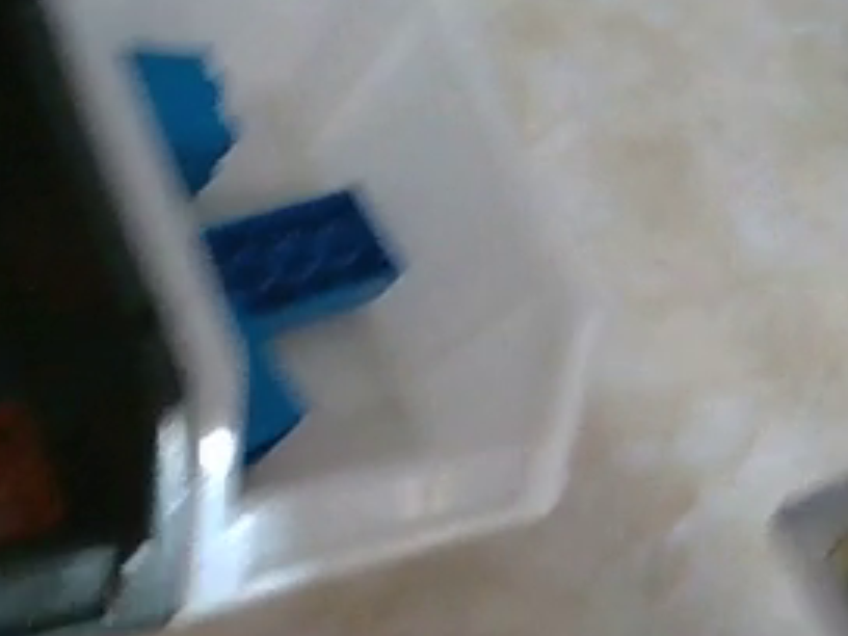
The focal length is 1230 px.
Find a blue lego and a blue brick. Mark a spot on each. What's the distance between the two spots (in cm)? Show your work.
Blue lego: pixel (182, 88), depth ≈ 35.1 cm
Blue brick: pixel (300, 266), depth ≈ 35.9 cm
Gap across the image ≈ 6.0 cm
Depth gap = 35.9 − 35.1 = 0.8 cm
Straight-line distance = √(gap across the image² + depth gap²) = √(6.0² + 0.8²) = 6.1 cm
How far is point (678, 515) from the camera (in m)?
0.413
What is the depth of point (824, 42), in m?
0.572
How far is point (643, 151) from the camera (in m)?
0.483
